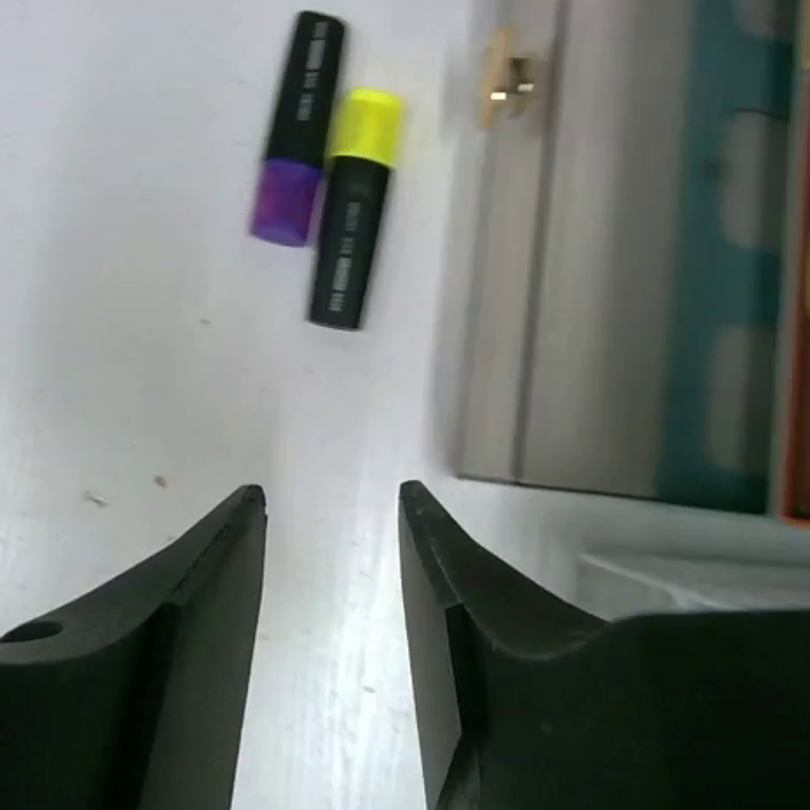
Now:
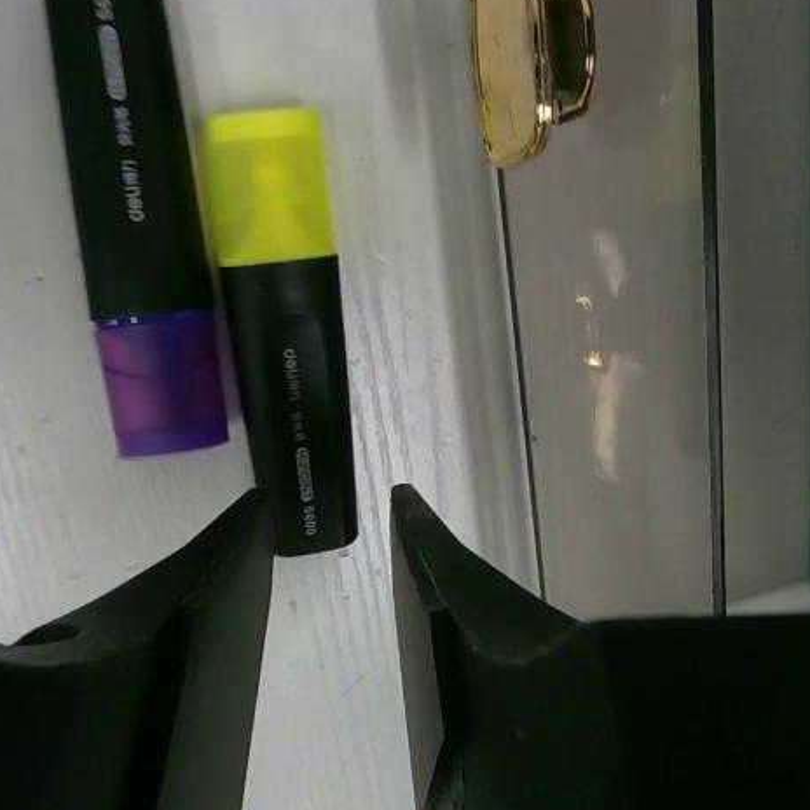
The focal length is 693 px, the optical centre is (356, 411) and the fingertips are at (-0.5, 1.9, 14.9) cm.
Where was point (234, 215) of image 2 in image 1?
[348, 133]
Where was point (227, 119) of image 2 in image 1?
[359, 91]
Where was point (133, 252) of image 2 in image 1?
[294, 132]
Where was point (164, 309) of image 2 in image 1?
[299, 161]
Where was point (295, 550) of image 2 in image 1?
[322, 318]
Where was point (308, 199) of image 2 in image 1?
[384, 137]
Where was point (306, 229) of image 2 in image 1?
[379, 151]
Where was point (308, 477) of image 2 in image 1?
[344, 276]
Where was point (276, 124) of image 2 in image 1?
[380, 98]
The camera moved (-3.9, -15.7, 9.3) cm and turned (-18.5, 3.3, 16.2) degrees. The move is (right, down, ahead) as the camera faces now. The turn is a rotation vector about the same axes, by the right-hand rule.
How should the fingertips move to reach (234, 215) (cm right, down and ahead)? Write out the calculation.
In image 1: (348, 133)
Lens distortion: small
Corrected for the turn = (348, 133) rotated by (18.5, -3.3, -16.2) degrees = (171, -153)
Shift in y = -153 − 215 = -368 px
Pixels from centre = -153 − 411 = -564 px
Depth = (focal length × move down − pixels from centre × move ahead) / shift = (693 × (-15.7) − (-564) × 9.3) / (-368) = (-10880.1 − (-5245.2)) / (-368) = -5634.9 / (-368) = 15.3 cm
Right of the camera = (x − centre x) × depth / focal length = (234 − 356) × 15.3 / 693 = -2.7 cm
Down from the camera = (y − centre y) × depth / focal length = (215 − 411) × 15.3 / 693 = -4.3 cm
Offset = (right, down, depth) − fingertips = (-2.7, -4.3, 15.3) − (-0.5, 1.9, 14.9) = (-2.2, -6.2, 0.4) cm
Between the fingers? no
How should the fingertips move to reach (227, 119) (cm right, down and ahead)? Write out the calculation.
In image 1: (359, 91)
Lens distortion: small
Corrected for the turn = (359, 91) rotated by (18.5, -3.3, -16.2) degrees = (166, -219)
Shift in y = -219 − 119 = -338 px
Pixels from centre = -219 − 411 = -630 px
Depth = (focal length × move down − pixels from centre × move ahead) / shift = (693 × (-15.7) − (-630) × 9.3) / (-338) = (-10880.1 − (-5859)) / (-338) = -5021.1 / (-338) = 14.9 cm
Right of the camera = (x − centre x) × depth / focal length = (227 − 356) × 14.9 / 693 = -2.8 cm
Down from the camera = (y − centre y) × depth / focal length = (119 − 411) × 14.9 / 693 = -6.3 cm
Offset = (right, down, depth) − fingertips = (-2.8, -6.3, 14.9) − (-0.5, 1.9, 14.9) = (-2.3, -8.2, 0.0) cm
Between the fingers? no
